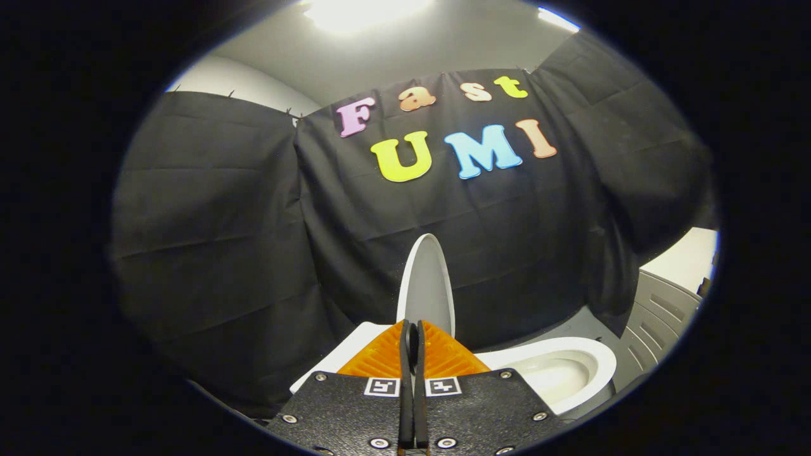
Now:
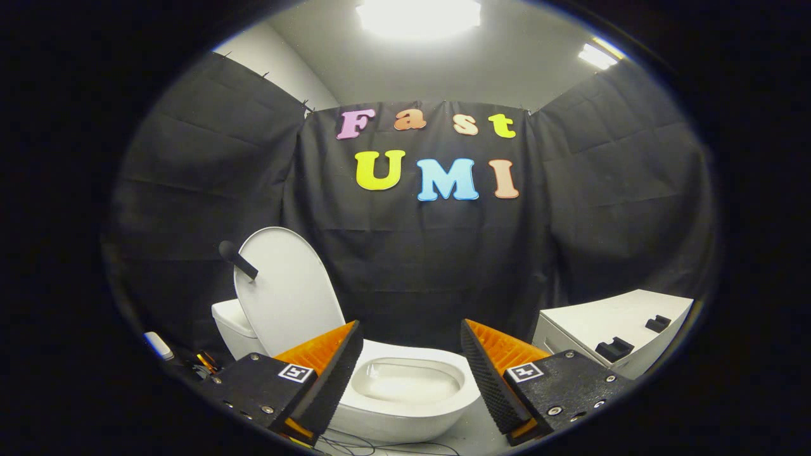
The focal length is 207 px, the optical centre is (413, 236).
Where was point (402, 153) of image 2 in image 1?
[423, 134]
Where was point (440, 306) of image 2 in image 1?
[517, 288]
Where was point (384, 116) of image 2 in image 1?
[386, 101]
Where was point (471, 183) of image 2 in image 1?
[509, 149]
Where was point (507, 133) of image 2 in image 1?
[519, 94]
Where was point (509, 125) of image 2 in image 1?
[517, 85]
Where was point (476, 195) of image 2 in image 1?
[519, 160]
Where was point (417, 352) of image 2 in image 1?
[541, 350]
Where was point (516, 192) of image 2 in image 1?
[553, 150]
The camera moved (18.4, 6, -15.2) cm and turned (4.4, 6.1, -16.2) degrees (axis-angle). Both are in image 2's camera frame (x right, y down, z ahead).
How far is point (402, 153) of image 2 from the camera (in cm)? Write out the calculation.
Match in image 1: (423, 134)
Lens distortion: too large to triangulate
Estimated depth ≈ 124.5 cm
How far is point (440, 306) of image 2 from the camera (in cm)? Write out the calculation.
Match in image 1: (517, 288)
Lens distortion: too large to triangulate
Estimated depth ≈ 119.9 cm
